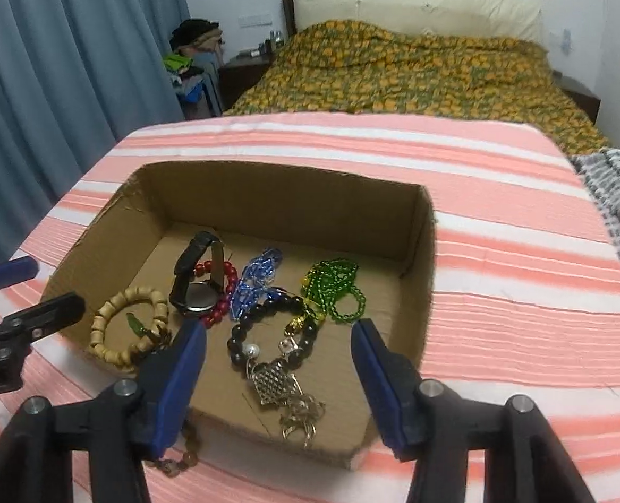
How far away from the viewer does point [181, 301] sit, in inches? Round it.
10 in
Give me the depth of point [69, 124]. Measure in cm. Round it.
116 cm
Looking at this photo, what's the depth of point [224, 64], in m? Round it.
2.12 m
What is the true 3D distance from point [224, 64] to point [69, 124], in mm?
1366 mm
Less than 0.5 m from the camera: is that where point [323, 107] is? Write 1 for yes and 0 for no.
0
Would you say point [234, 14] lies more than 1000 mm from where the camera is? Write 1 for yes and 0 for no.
1
